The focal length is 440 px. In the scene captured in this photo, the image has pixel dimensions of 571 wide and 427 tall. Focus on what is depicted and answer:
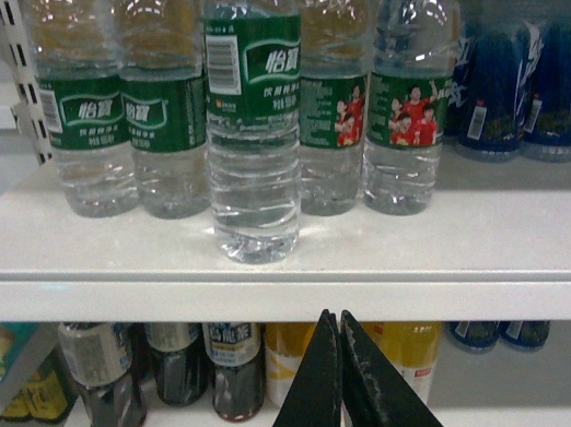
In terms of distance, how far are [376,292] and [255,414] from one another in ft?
1.039

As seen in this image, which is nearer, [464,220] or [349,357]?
[349,357]

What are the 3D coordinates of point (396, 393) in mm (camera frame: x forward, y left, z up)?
(70, -18, -29)

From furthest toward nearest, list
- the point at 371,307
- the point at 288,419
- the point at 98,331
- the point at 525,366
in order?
the point at 525,366
the point at 98,331
the point at 371,307
the point at 288,419

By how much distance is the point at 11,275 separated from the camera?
0.305 metres

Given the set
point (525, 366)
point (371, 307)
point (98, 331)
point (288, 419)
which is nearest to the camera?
point (288, 419)

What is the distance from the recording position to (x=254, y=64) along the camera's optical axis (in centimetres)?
24.2

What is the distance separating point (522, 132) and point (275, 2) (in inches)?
14.60

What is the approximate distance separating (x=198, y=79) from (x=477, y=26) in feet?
1.040

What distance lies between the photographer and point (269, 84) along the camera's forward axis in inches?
9.80

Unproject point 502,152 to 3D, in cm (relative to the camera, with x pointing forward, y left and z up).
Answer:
(48.5, -24.3, 6.8)

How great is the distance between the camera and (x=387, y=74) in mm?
329

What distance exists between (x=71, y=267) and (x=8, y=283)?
1.62 inches

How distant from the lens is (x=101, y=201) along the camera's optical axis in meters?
0.367

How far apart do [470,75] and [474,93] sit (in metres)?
0.030

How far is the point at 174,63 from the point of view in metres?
0.317

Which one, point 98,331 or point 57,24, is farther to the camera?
point 98,331

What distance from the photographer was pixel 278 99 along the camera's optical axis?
0.836ft

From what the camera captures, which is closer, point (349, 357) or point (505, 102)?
point (349, 357)

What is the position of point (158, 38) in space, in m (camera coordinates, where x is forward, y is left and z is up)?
(0.311, 0.089, 0.123)

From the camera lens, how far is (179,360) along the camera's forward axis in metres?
0.506

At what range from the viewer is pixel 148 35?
31.1cm

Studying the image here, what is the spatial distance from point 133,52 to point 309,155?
148mm
